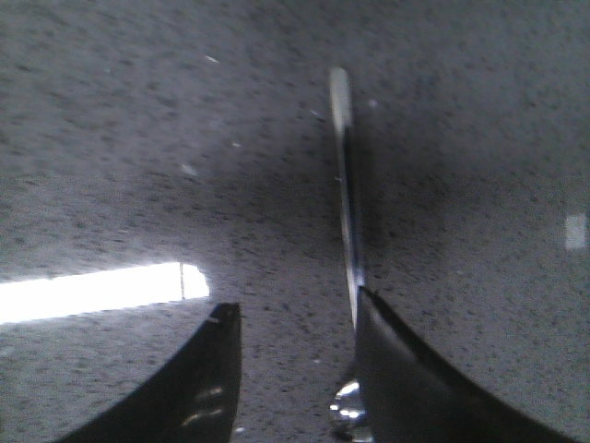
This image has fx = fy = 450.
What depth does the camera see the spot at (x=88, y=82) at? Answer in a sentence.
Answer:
The spot at (x=88, y=82) is at a depth of 19.2 centimeters.
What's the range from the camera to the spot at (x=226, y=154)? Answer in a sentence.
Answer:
The camera sees the spot at (x=226, y=154) at a depth of 20.2 centimeters.
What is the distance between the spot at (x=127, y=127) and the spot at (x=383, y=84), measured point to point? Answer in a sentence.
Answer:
Measured in 3D, the distance from the spot at (x=127, y=127) to the spot at (x=383, y=84) is 11.6 centimeters.
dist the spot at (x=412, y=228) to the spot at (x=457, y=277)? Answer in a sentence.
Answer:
The distance separating the spot at (x=412, y=228) and the spot at (x=457, y=277) is roughly 3.4 centimeters.
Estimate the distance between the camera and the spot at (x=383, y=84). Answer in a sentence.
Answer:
From the viewpoint of this photo, the spot at (x=383, y=84) is 20.9 centimeters away.
